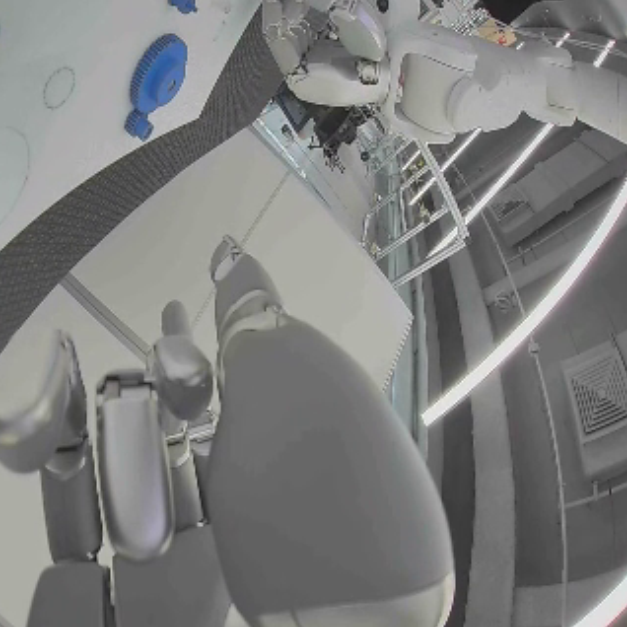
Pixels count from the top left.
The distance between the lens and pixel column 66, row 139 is 4.6 inches.
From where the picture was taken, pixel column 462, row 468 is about 81.0 inches away.
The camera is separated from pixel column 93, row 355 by 25.5 inches.
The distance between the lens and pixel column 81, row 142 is 5.3 inches.
